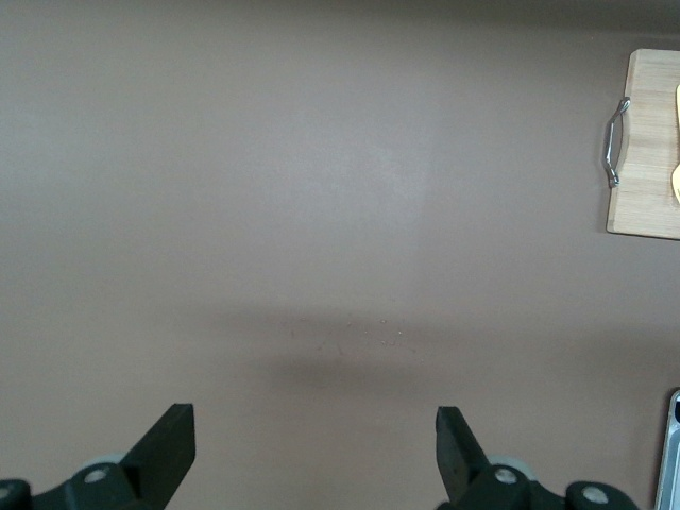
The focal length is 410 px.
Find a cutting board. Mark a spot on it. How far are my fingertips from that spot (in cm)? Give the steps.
Where the fingertips would meet: pixel (317, 415), depth ≈ 16.4 cm
Cutting board: pixel (643, 204), depth ≈ 54.0 cm
Forward = object depth − fingertip depth = 54.0 − 16.4 = 37.6 cm
Right of the fingertips ≈ 40.7 cm
Down from the fingertips ≈ -13.5 cm
Straight-line distance = √(forward² + right² + down²) = √(37.6² + 40.7² + (-13.5)²) = 57.0 cm
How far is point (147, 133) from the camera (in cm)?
56.6
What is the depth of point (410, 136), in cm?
55.4
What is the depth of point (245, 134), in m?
0.562
